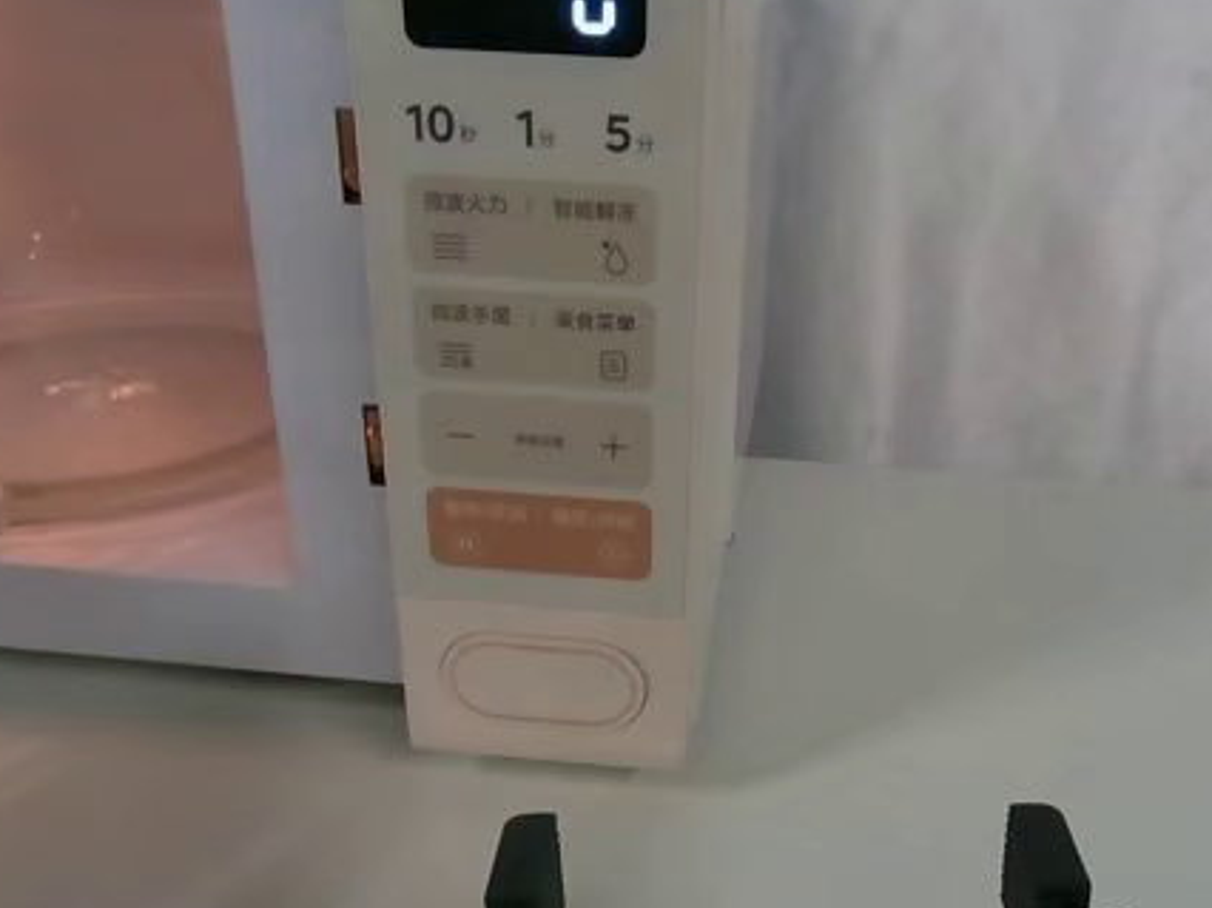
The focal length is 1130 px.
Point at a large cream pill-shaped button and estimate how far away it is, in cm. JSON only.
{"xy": [541, 681], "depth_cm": 30.8}
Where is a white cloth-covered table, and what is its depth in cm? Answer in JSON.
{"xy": [1187, 718], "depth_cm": 37.8}
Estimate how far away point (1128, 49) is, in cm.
54.2
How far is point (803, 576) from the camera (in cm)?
44.8
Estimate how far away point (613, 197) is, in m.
0.252
